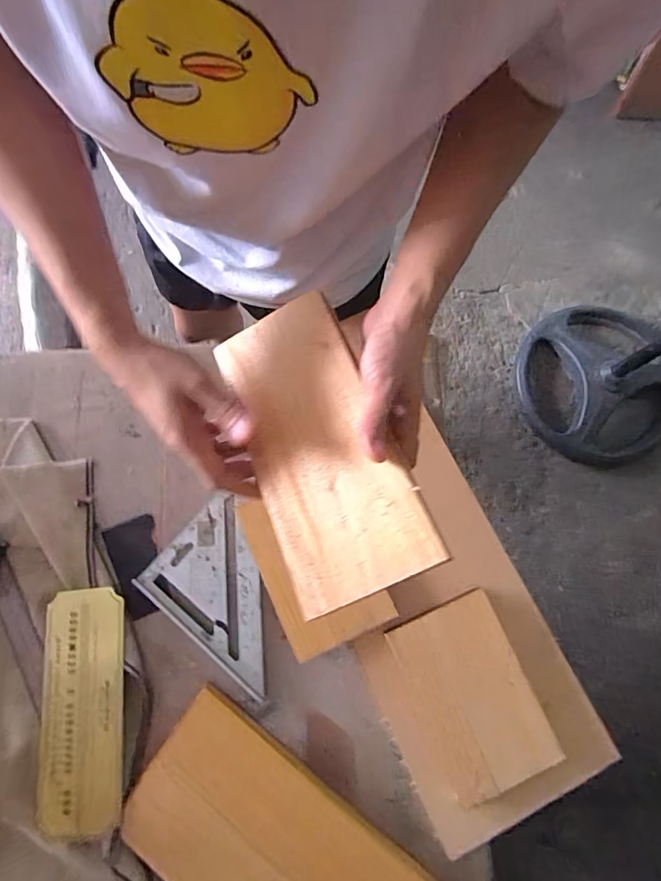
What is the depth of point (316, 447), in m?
0.37
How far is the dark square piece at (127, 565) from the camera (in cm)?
50.4
